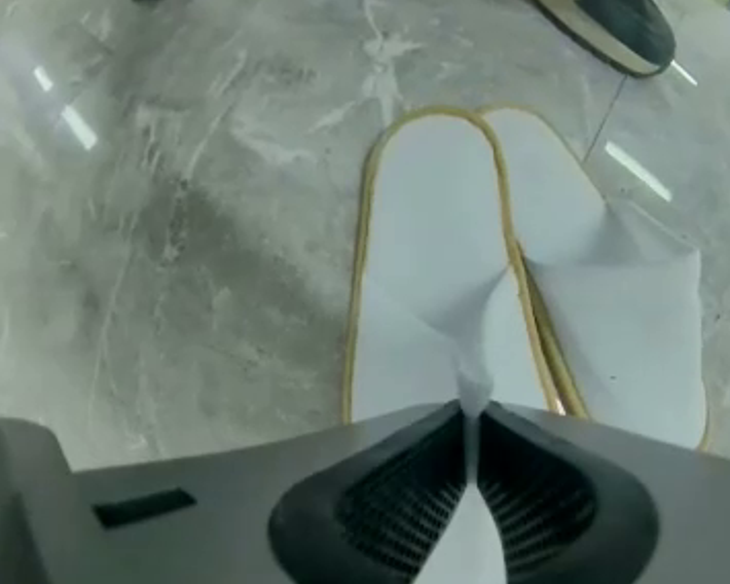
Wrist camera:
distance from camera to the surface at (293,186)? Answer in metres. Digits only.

0.190

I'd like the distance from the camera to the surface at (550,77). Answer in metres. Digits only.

0.181

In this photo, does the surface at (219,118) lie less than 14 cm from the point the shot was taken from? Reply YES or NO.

NO

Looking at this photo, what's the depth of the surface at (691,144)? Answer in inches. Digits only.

6.2

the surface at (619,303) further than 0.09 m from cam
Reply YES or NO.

YES

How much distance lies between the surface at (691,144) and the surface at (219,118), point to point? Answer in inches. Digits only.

15.7

